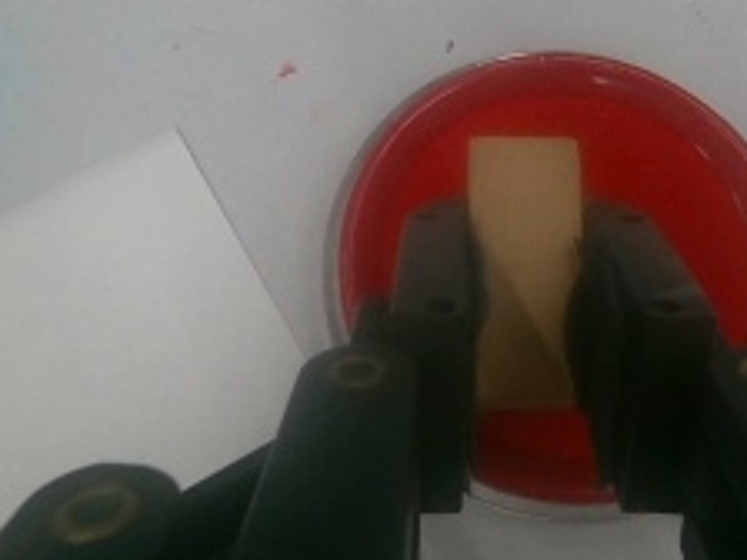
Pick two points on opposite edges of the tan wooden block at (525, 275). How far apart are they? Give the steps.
Actual size ≈ 3.5 cm
Edges: (525, 138), (525, 408)
Size in pixels = 408 − 138 = 270 px
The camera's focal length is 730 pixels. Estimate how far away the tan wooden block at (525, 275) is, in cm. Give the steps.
Depth = focal length × actual size ÷ size in pixels = 730 × 3.5 ÷ 270 = 9.5 cm
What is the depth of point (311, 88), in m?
0.141
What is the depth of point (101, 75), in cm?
14.0
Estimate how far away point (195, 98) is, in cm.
13.9
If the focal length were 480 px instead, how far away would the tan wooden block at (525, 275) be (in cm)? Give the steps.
Depth = focal length × actual size ÷ size in pixels = 480 × 3.5 ÷ 270 = 6.2 cm
